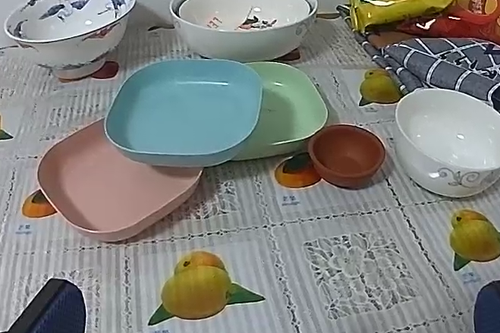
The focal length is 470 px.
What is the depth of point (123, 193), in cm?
41.6
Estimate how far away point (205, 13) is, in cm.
65.1
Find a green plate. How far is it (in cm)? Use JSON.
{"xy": [294, 111], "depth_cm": 52.2}
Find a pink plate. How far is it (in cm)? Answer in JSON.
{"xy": [100, 190], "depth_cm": 41.7}
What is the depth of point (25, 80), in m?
0.56
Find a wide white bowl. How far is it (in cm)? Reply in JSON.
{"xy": [454, 146], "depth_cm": 46.4}
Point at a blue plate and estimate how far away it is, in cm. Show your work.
Position in the image: (180, 111)
Opposite edges: (108, 113), (259, 113)
Size in the image = 259 - 108 = 151 px
Actual size ~ 14.5 cm
Depth = focal length * actual size / size in the image = 470 * 14.5 / 151 = 45.1 cm
